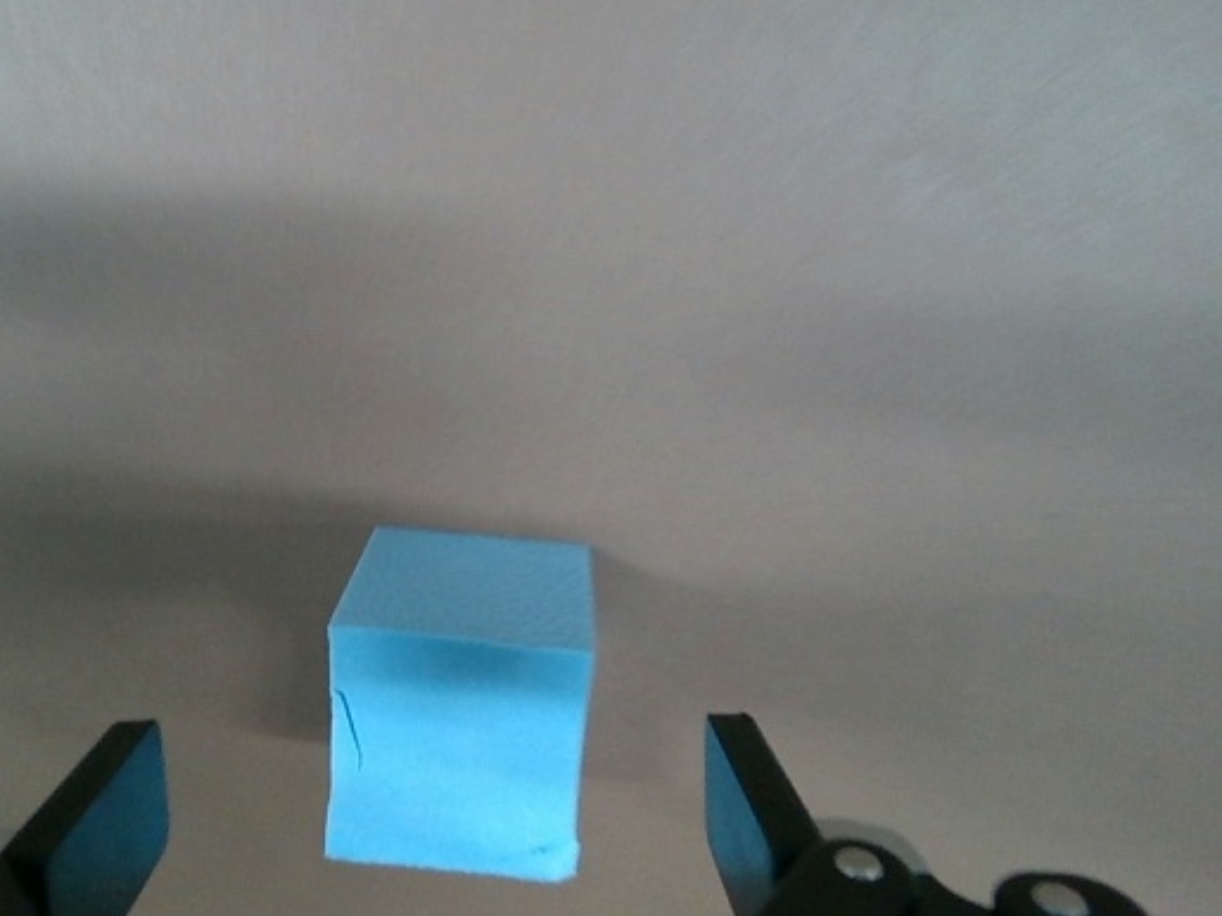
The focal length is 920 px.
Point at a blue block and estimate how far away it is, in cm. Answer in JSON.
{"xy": [461, 637], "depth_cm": 19.6}
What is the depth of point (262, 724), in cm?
27.6
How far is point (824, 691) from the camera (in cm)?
26.1
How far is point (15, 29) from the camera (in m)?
0.234
